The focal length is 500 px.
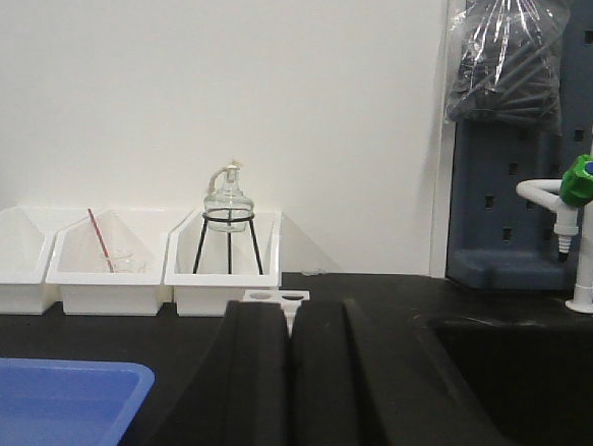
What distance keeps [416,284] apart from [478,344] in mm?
171

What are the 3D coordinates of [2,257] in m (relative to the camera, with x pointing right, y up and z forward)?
(-0.477, -0.055, 0.822)

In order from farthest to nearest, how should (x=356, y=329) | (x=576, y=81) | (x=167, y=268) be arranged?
(x=576, y=81), (x=167, y=268), (x=356, y=329)

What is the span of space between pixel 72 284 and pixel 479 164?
2.174ft

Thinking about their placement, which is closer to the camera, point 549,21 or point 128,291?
point 128,291

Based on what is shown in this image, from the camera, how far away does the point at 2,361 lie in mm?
517

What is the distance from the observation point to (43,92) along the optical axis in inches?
33.69

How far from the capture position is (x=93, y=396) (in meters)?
0.503

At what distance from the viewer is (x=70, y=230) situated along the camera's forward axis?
737mm

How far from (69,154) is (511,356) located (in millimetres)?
780

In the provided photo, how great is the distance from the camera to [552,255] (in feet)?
2.897

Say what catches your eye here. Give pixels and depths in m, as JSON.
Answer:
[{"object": "dark sink", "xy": [524, 384], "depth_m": 0.736}, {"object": "black tripod", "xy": [230, 217], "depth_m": 0.751}, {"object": "green knob", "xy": [585, 179], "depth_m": 0.537}]

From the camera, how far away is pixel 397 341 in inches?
25.98

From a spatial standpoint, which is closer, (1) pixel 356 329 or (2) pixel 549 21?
(1) pixel 356 329

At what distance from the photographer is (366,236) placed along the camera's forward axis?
0.916m

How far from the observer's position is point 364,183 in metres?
0.895

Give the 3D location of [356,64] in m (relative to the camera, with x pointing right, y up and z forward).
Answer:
(0.102, 0.270, 0.850)

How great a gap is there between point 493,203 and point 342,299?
0.318 meters
